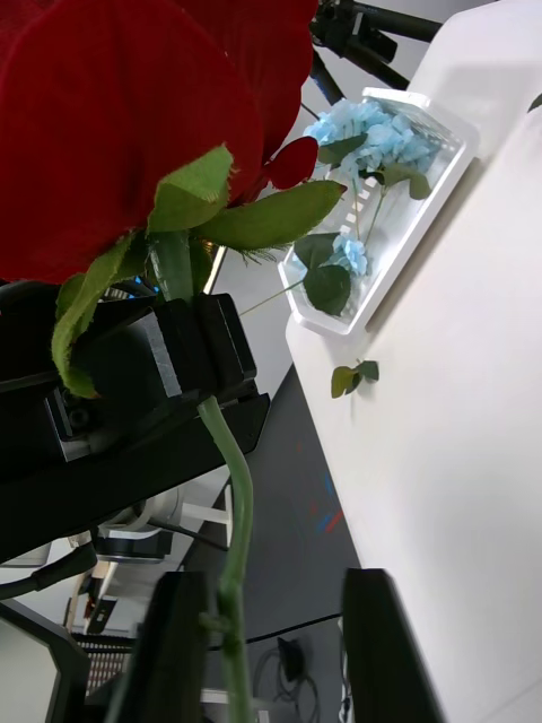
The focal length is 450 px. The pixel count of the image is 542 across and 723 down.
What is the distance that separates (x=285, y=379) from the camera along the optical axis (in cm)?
303.6

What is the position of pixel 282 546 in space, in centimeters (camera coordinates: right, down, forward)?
(9.5, 99.1, 239.4)

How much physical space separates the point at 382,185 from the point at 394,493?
564 millimetres

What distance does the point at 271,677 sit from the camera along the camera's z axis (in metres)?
2.069

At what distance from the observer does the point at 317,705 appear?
1710 millimetres

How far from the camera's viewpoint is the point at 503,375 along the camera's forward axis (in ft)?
1.547

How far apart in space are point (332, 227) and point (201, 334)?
2.824 feet

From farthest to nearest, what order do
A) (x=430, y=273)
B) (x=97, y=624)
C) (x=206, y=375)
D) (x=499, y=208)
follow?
(x=97, y=624) → (x=430, y=273) → (x=499, y=208) → (x=206, y=375)

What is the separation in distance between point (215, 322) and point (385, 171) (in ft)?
2.448

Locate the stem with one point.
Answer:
[241, 530]

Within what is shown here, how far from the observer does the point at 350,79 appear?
86.29 inches

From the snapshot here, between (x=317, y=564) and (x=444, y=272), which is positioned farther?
(x=317, y=564)

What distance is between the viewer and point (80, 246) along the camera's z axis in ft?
0.276

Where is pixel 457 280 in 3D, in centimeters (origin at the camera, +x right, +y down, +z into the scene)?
(25.5, -10.9, 58.5)

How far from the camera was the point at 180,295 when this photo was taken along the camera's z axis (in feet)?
0.320

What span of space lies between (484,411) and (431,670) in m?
0.269

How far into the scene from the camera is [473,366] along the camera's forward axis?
514 millimetres

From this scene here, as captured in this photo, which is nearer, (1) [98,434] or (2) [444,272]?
(1) [98,434]
